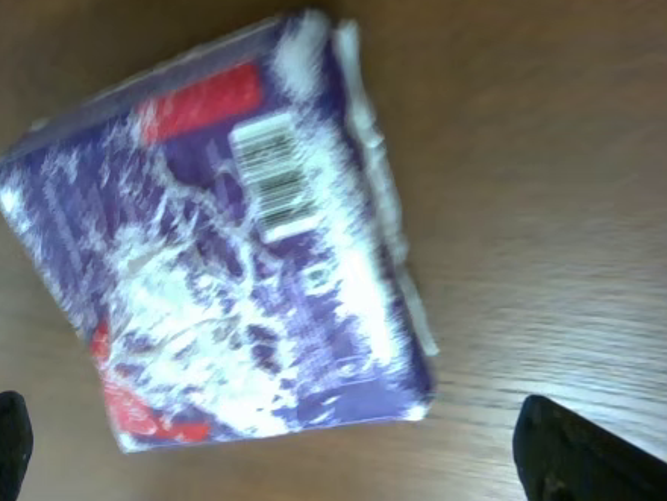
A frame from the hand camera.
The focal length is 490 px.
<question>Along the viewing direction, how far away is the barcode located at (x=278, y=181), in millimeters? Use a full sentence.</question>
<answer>The depth of the barcode located at (x=278, y=181) is 133mm.</answer>
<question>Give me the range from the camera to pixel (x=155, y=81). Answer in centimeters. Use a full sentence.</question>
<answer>The range from the camera to pixel (x=155, y=81) is 14.5cm.</answer>
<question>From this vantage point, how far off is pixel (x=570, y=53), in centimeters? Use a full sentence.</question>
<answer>Along the camera's viewing axis, pixel (x=570, y=53) is 16.8cm out.</answer>
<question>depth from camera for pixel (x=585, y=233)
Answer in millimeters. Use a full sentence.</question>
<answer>Along the camera's viewing axis, pixel (x=585, y=233) is 188mm out.</answer>
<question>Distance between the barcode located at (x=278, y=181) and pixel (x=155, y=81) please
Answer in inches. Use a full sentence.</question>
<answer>The segment joining the barcode located at (x=278, y=181) and pixel (x=155, y=81) has a length of 2.1in.</answer>
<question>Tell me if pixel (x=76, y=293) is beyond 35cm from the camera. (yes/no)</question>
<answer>no</answer>
